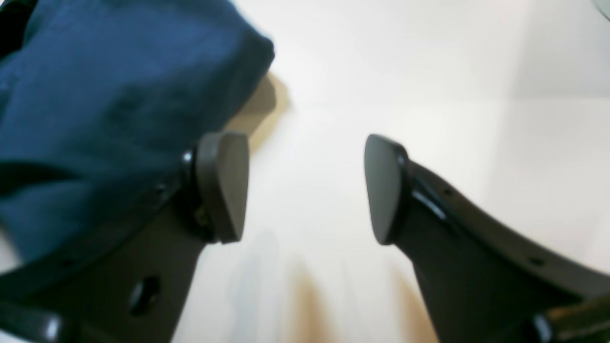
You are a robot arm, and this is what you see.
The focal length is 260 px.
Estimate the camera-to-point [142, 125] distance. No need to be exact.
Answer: 0.16 m
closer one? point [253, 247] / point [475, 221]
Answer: Point [475, 221]
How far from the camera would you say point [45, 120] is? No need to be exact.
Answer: 0.15 m
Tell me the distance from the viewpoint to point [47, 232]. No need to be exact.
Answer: 0.14 m
